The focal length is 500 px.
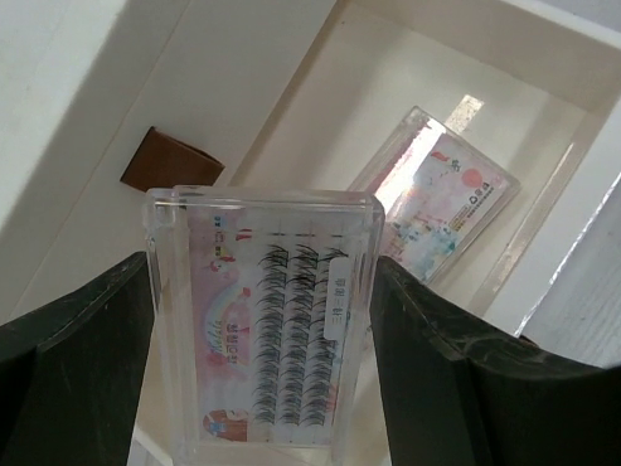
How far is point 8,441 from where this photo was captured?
0.220ft

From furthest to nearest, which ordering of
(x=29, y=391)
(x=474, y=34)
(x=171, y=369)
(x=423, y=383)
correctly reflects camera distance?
(x=474, y=34) > (x=171, y=369) > (x=423, y=383) > (x=29, y=391)

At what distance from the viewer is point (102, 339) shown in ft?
0.33

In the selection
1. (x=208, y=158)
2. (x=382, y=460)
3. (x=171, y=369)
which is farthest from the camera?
(x=382, y=460)

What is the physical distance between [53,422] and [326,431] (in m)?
0.10

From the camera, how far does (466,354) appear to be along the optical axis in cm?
7.8

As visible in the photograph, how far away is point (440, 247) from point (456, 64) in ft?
0.32

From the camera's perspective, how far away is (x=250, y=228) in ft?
0.42

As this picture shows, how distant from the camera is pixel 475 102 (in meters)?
0.25

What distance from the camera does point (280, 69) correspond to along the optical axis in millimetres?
192

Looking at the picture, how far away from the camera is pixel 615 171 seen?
17.2cm

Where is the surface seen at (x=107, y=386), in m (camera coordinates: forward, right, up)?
(0.104, -0.043, -0.033)

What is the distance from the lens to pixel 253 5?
157mm

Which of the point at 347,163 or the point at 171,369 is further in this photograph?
the point at 347,163

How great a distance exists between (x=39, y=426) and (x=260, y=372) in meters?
0.08

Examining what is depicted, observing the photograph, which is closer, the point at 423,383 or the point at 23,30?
the point at 423,383

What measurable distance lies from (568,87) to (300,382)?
0.17m

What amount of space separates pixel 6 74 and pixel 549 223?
7.16 inches

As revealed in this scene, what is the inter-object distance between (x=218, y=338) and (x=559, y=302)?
0.24 meters

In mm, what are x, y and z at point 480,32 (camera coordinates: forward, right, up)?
(218, 75, 89)

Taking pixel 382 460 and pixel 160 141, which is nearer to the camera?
pixel 160 141

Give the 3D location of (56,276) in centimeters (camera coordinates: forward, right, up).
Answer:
(15.2, -8.1, -1.4)

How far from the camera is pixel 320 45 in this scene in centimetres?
27.2
